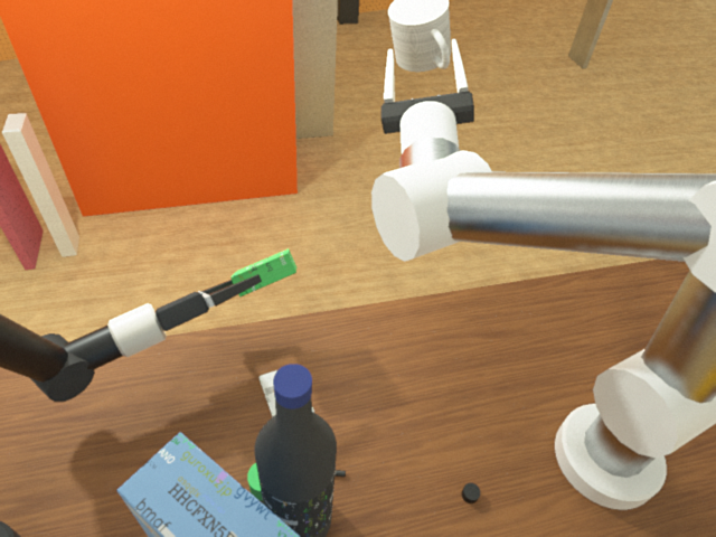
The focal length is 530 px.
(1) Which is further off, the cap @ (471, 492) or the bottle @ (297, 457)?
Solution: The cap.
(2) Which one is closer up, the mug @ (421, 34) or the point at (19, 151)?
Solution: The mug @ (421, 34).
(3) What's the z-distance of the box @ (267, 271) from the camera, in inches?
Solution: 26.9 inches.
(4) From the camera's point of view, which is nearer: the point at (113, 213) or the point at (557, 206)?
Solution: The point at (557, 206).
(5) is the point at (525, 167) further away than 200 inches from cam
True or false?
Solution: False.
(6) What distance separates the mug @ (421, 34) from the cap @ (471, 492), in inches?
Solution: 24.1 inches.
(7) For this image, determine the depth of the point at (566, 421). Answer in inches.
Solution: 27.6 inches.
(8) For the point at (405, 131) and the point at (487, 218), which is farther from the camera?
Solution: The point at (405, 131).
